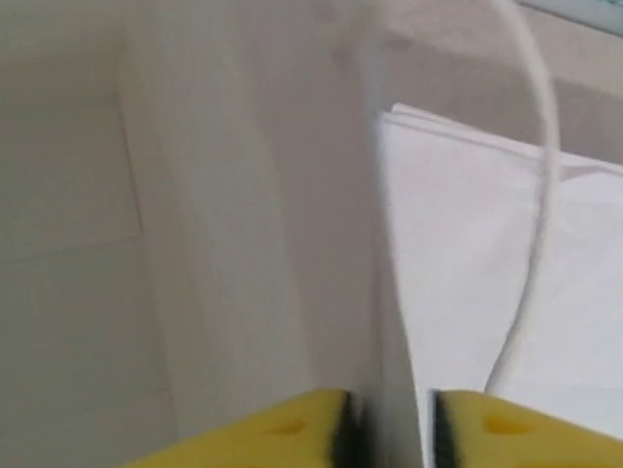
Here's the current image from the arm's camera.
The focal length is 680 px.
the surface at (38, 193) depth (from camera): 30.1 cm
sensor-to-surface at (511, 188) distance: 30.7 cm
closer one (the surface at (552, 456), the surface at (528, 196)): the surface at (552, 456)
point-to-point distance the surface at (552, 456)–the surface at (142, 364): 24.9 cm
